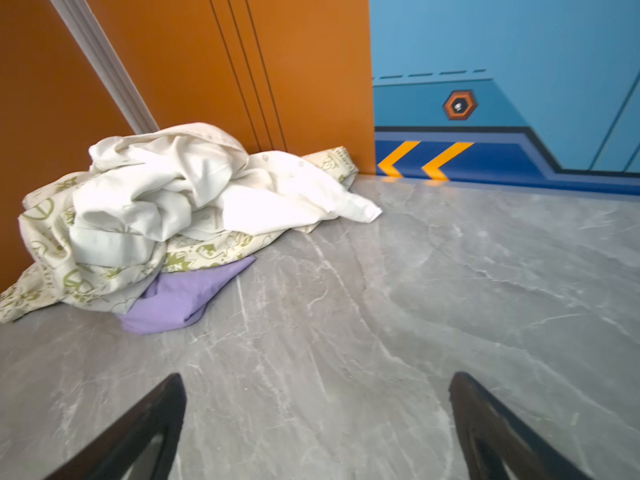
### Which side of centre, left or right, is the only one the part of the cream printed cloth seen at (93, 287) is absent from?
Right

### A puck slides from the cream printed cloth seen at (93, 287) horizontally toward the left border of the image. Will it go over the image's central vertical line?
No

